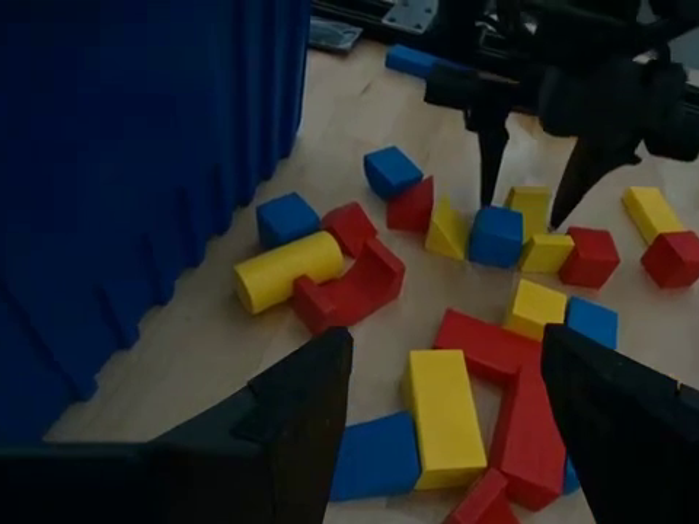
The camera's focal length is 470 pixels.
Prompt: How much jaw opening does the yellow block at x=437, y=387 require?
Response: Approx. 1.2 inches

Prompt: How far is the blue block at x=379, y=456 to the yellow block at x=437, y=387?
Response: Approx. 1.7 inches

Prompt: What's the end-to-end length of the yellow block at x=437, y=387?
Response: Approx. 2.6 inches

Prompt: Estimate how far from the lens the blue block at x=379, y=456 is.
Response: Approx. 8.6 inches

Prompt: Find the distance between the yellow block at x=437, y=387 and the camera.
Response: Approx. 9.2 inches

